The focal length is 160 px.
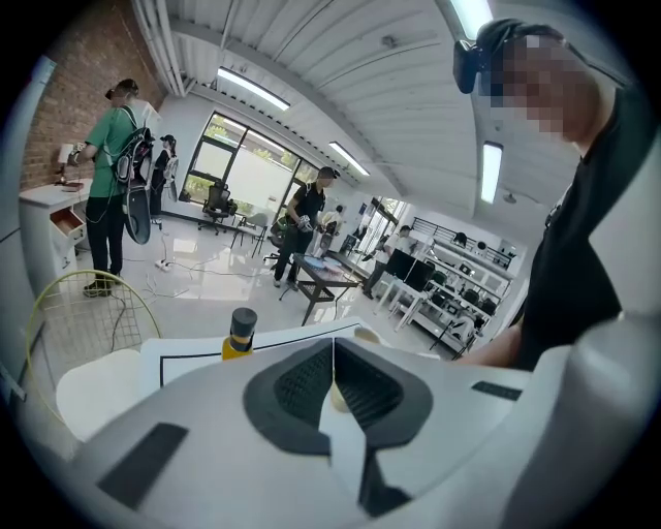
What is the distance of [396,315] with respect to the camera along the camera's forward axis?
3124mm

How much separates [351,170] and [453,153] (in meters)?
3.161

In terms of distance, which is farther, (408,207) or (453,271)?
(408,207)

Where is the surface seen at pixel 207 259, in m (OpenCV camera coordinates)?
(-1.819, -0.053, 1.916)

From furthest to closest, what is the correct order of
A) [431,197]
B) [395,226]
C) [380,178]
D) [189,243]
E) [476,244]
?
[395,226]
[380,178]
[431,197]
[476,244]
[189,243]

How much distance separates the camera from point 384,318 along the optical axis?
2782 millimetres

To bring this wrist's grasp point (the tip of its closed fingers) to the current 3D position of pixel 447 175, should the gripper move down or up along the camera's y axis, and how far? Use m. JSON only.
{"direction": "up", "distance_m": 1.631}

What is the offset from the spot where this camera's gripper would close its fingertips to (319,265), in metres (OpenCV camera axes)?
(-0.150, -0.037, 1.625)

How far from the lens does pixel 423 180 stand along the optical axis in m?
2.826

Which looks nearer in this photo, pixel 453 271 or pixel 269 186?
pixel 453 271

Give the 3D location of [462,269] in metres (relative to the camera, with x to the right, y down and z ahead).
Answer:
(2.551, 0.111, 2.559)

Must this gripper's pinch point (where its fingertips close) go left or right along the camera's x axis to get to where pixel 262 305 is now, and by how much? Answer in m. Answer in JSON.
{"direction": "left", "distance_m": 0.826}

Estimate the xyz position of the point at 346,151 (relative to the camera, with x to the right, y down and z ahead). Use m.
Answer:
(0.265, -2.112, 2.564)

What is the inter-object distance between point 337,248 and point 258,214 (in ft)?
9.485

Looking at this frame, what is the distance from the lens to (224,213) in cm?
292.6

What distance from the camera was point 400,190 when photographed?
11.969ft

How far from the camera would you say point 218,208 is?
301.5 centimetres

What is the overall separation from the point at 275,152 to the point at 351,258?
386.4 cm

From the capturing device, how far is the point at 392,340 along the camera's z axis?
2191mm

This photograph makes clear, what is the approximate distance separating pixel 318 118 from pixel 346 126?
0.691 m

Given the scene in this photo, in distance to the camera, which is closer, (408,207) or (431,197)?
(431,197)

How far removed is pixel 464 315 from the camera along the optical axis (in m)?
2.402

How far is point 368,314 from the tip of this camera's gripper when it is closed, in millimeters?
2776

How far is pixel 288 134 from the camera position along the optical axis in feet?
10.090

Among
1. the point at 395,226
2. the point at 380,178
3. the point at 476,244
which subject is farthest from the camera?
the point at 395,226

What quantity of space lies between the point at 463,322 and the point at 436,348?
778 mm

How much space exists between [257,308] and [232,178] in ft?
11.278
